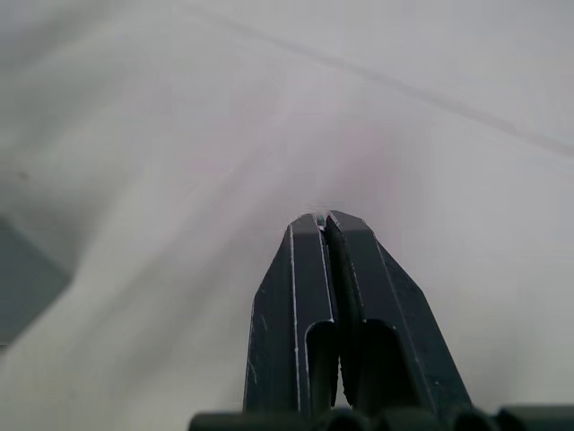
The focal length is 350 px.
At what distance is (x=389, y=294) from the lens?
0.064m

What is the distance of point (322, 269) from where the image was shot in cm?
7.0

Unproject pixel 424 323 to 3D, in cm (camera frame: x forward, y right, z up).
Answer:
(6.1, 2.4, -1.9)

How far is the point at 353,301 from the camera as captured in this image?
0.063 m

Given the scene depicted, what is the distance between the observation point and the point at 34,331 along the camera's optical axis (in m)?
0.137

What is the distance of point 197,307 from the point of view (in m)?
0.143

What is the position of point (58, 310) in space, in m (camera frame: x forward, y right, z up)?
(0.142, -0.092, -0.039)

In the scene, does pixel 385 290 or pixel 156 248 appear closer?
pixel 385 290

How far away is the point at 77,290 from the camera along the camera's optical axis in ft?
0.483

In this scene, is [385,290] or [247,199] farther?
[247,199]

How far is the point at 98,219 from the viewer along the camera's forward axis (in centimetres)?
16.9

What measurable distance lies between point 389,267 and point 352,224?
0.046 feet

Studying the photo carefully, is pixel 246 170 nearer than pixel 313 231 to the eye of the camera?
No

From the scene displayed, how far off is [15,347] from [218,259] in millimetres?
82

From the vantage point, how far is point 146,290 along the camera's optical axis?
0.484 feet

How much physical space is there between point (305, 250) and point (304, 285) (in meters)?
0.011

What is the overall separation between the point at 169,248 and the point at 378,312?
122 mm

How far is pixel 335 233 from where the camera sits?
7.9 cm

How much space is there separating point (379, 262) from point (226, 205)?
117 mm

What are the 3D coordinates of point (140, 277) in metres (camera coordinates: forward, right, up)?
(0.151, -0.062, -0.027)

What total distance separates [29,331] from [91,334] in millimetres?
24
